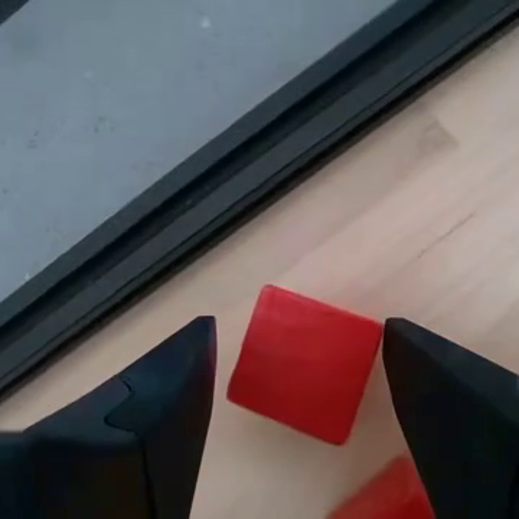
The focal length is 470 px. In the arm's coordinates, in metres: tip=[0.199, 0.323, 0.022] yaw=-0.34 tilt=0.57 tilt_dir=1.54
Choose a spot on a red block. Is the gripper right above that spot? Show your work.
Red block: at (304, 361)
Spot straight below the gripper: (300, 346)
Gap right in the picture ~ 0.001 m
Gap up in the picture ~ -0.004 m
Picture right, in the arm's axes = (cos(yaw), sin(yaw)) = (cos(-0.34), sin(-0.34)) = (0.943, -0.333)
Picture up, in the arm's axes = (-sin(yaw), cos(yaw)) = (0.333, 0.943)
Move = gap right * picture right + gap up * picture up = 0.001 * (0.943, -0.333) + (-0.004) * (0.333, 0.943) = (0.000, -0.004) m
Goal = tip + move = (0.199, 0.323) + (0.000, -0.004) = (0.199, 0.319) m
Length of the move = sqrt(0.000**2 + (-0.004)**2) = 0.004 m
Lined up (within 0.02 m)? 0.004 < 0.02, so yes
